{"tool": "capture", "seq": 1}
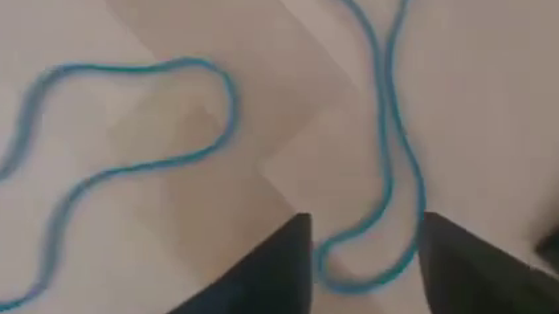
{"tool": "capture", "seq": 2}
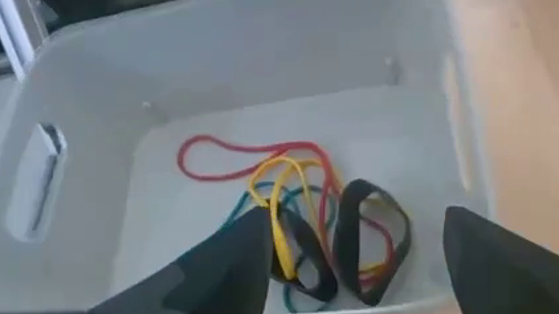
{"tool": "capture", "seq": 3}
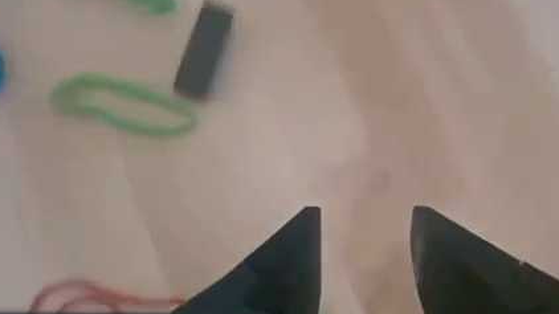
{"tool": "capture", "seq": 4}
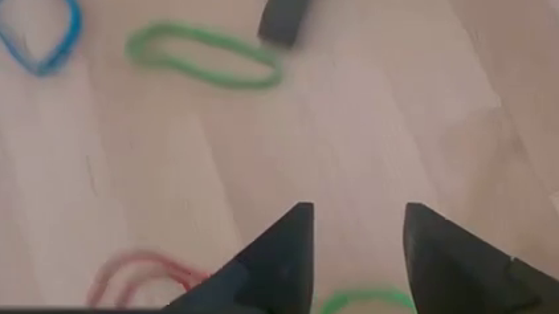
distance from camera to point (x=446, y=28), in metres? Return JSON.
{"result_m": 0.214}
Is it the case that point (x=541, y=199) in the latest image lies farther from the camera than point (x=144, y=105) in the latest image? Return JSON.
{"result": false}
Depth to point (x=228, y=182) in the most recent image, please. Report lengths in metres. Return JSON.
{"result_m": 0.207}
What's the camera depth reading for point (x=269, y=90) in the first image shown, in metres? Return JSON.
{"result_m": 0.157}
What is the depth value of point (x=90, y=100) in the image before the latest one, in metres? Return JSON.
{"result_m": 0.259}
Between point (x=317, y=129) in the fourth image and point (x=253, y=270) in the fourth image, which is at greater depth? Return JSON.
{"result": "point (x=317, y=129) in the fourth image"}
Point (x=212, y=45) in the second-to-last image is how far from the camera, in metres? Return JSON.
{"result_m": 0.260}
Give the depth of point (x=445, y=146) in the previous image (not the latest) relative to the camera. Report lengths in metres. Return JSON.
{"result_m": 0.272}
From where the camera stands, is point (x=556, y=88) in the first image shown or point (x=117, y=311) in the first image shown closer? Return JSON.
{"result": "point (x=556, y=88) in the first image shown"}
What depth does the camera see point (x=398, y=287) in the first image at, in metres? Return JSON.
{"result_m": 0.164}
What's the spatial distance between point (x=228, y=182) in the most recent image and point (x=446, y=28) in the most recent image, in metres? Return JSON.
{"result_m": 0.134}
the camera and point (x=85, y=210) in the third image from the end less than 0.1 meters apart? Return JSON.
{"result": false}
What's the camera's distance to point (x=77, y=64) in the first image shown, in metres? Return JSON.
{"result_m": 0.161}
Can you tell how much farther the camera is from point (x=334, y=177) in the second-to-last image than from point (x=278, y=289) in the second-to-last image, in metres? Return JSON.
{"result_m": 0.189}
